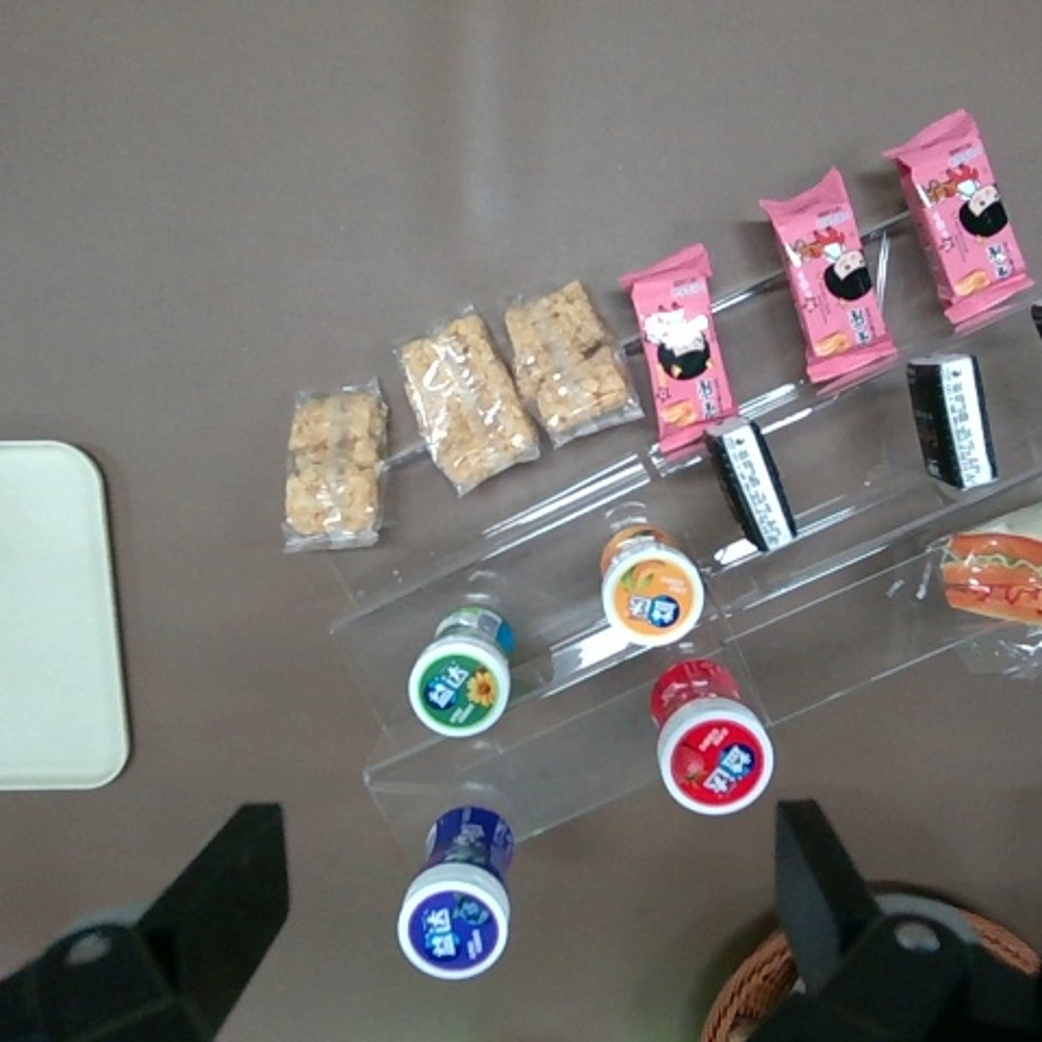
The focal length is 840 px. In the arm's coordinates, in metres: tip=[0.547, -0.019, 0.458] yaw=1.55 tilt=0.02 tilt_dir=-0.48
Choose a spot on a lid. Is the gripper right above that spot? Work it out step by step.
Lid: at (454, 917)
Where the gripper would land: (586, 503)
Gap right in the image: about -0.063 m
Gap up in the image: about -0.176 m
Image right, in the arm's axes = (cos(yaw), sin(yaw)) = (cos(1.55), sin(1.55)) = (0.021, 1.000)
Image up, in the arm's axes = (-sin(yaw), cos(yaw)) = (-1.000, 0.021)
Move = gap right * image right + gap up * image up = -0.063 * (0.021, 1.000) + (-0.176) * (-1.000, 0.021) = (0.175, -0.067) m
Target = tip + move = (0.547, -0.019) + (0.175, -0.067) = (0.722, -0.086) m
Length of the move = sqrt(0.175^2 + (-0.067)^2) = 0.187 m
Lined up (within 0.02 m)? 0.187 >= 0.02, so no
